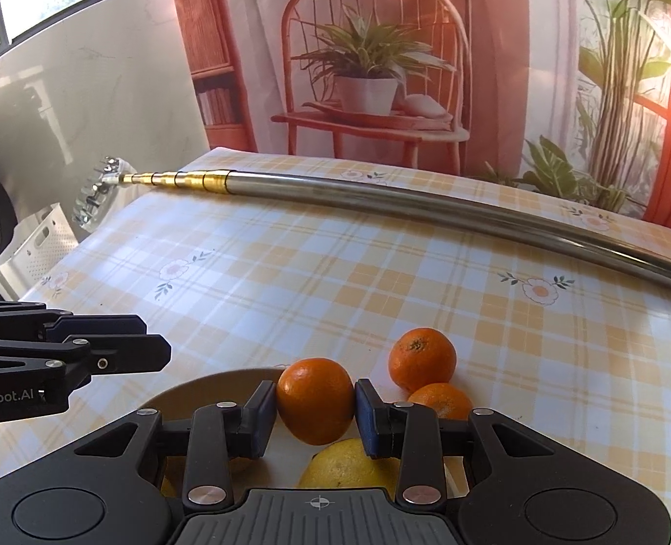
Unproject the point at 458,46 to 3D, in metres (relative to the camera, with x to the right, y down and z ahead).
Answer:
(0.231, -0.422, 0.557)

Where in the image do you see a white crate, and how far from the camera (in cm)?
[34,250], 83.8 cm

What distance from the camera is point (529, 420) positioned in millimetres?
180

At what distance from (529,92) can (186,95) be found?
3.491 ft

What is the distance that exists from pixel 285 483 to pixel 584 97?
712 millimetres

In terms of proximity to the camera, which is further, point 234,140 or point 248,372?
point 234,140

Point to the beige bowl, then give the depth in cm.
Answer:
(215, 384), 19.1 cm

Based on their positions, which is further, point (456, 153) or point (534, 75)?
point (456, 153)

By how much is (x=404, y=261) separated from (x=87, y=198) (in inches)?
22.81

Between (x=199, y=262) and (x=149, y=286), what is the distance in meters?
0.053

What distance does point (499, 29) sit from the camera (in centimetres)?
49.6

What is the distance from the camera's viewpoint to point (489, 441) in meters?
0.070

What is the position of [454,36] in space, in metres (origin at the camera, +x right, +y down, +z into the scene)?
(0.223, -0.438, 0.548)

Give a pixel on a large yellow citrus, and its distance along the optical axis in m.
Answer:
[349, 464], 0.119 m

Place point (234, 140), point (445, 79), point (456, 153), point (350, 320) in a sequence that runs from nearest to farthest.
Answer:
point (350, 320) < point (445, 79) < point (456, 153) < point (234, 140)

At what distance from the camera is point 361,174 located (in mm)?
445

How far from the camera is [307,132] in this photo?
33.21 inches

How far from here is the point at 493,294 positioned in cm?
26.4

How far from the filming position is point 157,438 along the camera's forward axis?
0.076 meters

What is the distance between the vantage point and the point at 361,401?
0.118 m
